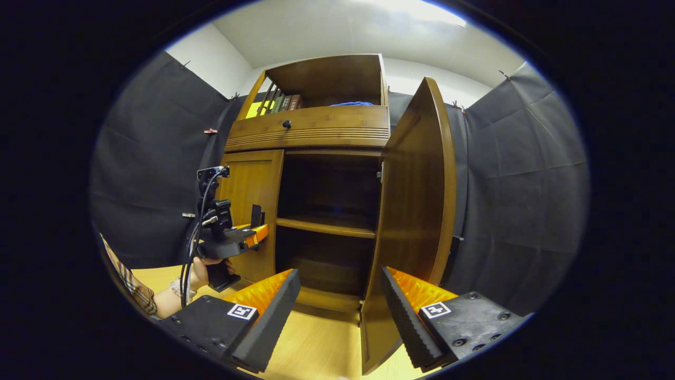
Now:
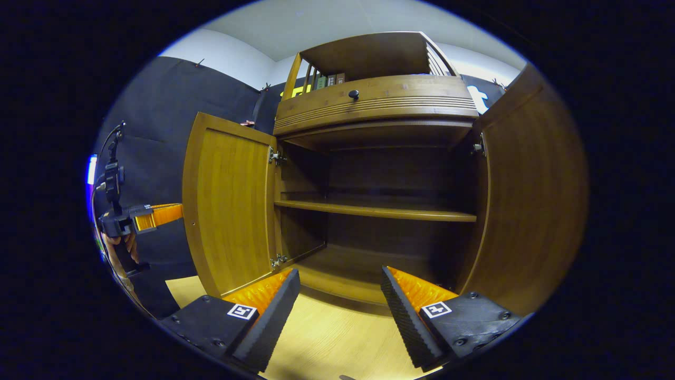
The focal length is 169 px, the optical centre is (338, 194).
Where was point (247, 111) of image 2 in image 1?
[213, 119]
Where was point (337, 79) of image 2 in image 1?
[292, 100]
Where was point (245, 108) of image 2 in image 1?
[211, 116]
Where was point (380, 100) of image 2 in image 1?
[306, 130]
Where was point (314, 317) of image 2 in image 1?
hidden
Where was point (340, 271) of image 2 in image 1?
hidden
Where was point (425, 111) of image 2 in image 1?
[340, 142]
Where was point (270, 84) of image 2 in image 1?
[239, 94]
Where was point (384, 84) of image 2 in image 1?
[314, 115]
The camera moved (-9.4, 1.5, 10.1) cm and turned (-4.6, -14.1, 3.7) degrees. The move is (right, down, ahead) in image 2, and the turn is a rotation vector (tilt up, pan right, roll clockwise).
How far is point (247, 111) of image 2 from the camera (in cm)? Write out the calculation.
Match in image 1: (213, 119)
Lens distortion: too large to triangulate
Depth ~ 101.1 cm
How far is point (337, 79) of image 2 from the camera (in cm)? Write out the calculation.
Match in image 1: (292, 100)
Lens distortion: too large to triangulate
Depth ~ 63.4 cm
